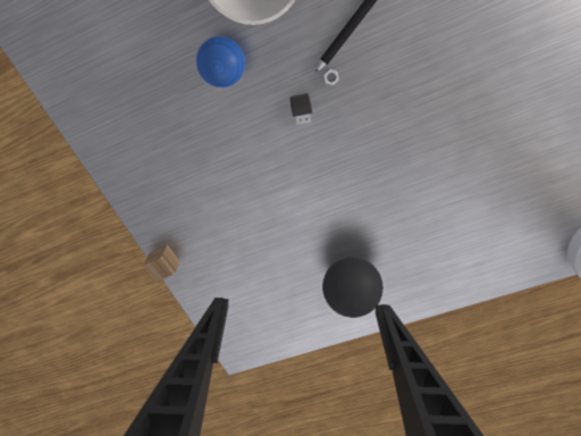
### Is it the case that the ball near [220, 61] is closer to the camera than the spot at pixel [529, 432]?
Yes

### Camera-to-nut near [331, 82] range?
About 16.1 inches

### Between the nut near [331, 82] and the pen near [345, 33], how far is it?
About 1.7 inches

